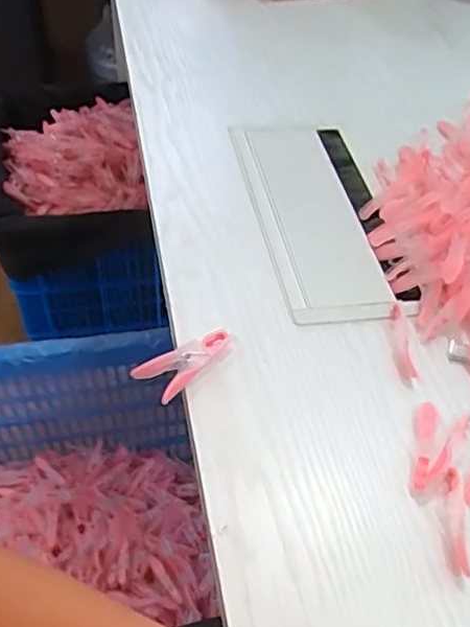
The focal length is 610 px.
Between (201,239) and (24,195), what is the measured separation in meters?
0.81

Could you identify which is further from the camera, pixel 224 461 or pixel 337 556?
pixel 224 461

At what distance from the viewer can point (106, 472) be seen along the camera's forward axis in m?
0.99

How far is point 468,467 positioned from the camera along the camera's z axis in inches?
15.59

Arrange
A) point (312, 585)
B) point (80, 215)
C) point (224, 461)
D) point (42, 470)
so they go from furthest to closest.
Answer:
point (80, 215)
point (42, 470)
point (224, 461)
point (312, 585)

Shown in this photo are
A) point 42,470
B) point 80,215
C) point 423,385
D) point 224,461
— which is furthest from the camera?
point 80,215

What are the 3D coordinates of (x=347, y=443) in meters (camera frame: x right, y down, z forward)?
(0.077, 0.091, 0.413)

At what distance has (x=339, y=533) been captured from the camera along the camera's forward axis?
0.36 m

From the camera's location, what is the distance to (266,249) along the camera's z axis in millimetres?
545

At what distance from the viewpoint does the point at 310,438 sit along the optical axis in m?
0.42

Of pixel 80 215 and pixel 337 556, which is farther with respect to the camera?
pixel 80 215

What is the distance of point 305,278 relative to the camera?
20.80 inches

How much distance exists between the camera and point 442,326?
0.49 metres

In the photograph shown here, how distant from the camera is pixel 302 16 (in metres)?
0.87

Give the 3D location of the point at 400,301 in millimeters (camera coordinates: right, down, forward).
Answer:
(135, -7, 508)

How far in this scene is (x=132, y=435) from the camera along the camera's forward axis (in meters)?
1.05

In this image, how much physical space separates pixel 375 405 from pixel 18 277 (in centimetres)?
88.4

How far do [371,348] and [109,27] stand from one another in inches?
49.84

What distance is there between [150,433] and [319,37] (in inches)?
25.01

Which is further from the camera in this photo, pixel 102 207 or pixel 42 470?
pixel 102 207

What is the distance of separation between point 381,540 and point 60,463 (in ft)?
2.42

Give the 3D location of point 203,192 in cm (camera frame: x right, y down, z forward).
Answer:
(-2.9, -10.5, 59.4)

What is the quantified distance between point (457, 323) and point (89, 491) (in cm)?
65.6
